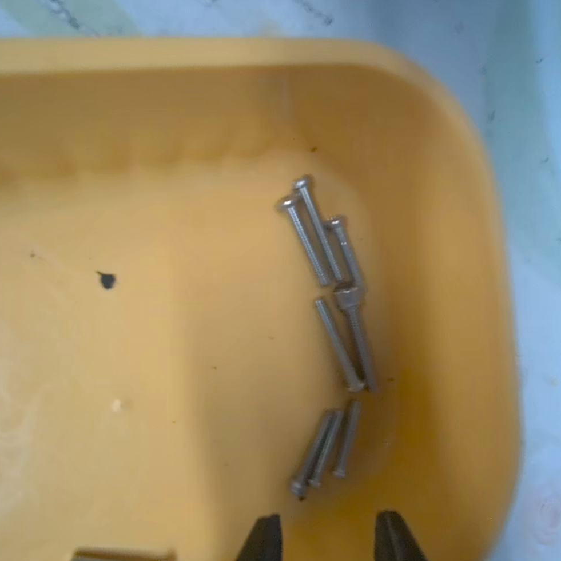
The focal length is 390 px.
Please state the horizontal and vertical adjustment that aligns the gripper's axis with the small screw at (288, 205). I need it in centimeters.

It's 1.4 centimetres to the left and 5.4 centimetres up in the gripper's frame.

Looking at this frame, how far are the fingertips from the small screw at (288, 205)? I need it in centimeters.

10.8 centimetres, roughly.

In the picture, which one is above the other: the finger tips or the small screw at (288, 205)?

The small screw at (288, 205) appears above the finger tips in the picture.

